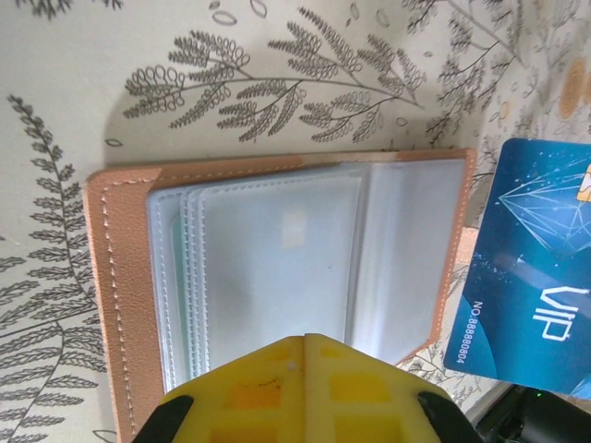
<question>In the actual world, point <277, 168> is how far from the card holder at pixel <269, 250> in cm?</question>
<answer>2.4 centimeters</answer>
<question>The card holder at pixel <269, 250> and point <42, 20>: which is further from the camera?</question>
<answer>the card holder at pixel <269, 250></answer>
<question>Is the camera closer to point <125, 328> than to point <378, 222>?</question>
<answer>yes</answer>
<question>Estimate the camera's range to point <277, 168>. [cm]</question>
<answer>10.5 centimeters</answer>
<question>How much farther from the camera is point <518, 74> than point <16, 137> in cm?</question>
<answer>11.8 centimeters</answer>
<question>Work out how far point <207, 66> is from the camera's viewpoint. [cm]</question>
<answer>8.7 centimeters</answer>
